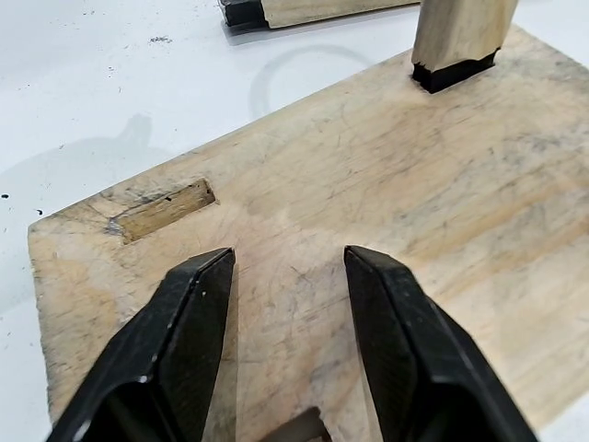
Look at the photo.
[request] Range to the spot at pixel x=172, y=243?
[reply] Roughly 11.1 centimetres.
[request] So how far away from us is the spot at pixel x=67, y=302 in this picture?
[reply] Roughly 9.8 centimetres from the viewpoint.
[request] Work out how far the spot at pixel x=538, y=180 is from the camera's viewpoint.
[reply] 11.3 centimetres.
